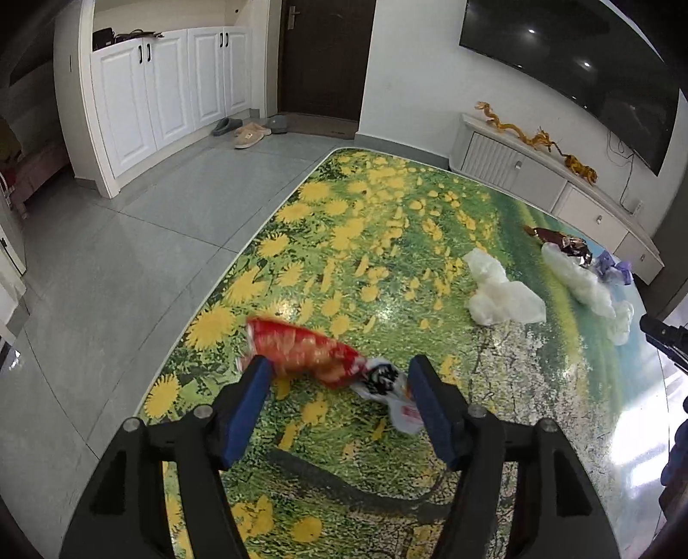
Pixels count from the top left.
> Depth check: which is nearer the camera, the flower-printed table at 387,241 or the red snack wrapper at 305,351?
The red snack wrapper
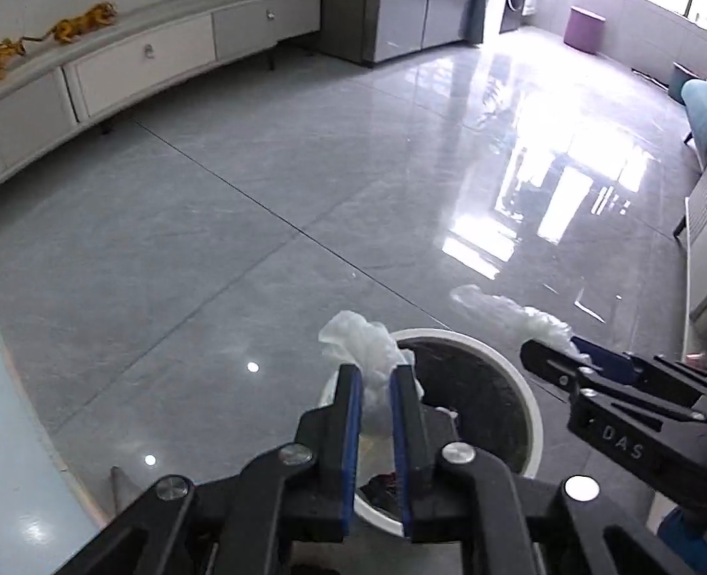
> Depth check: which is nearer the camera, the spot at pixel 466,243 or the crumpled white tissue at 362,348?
The crumpled white tissue at 362,348
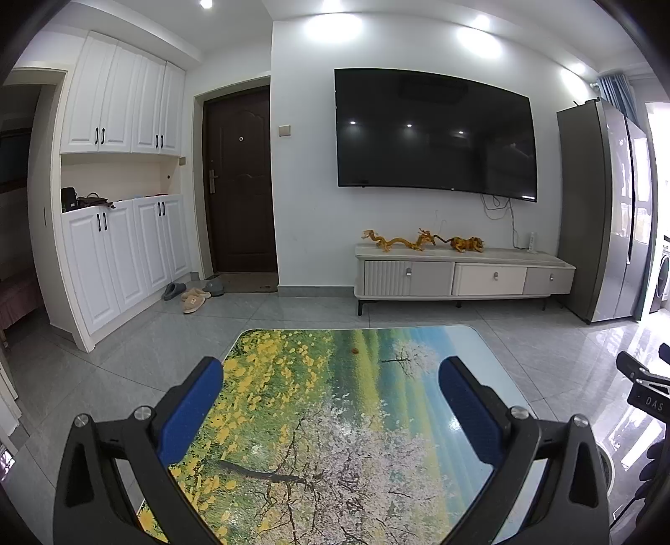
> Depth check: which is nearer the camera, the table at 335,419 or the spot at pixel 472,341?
The table at 335,419
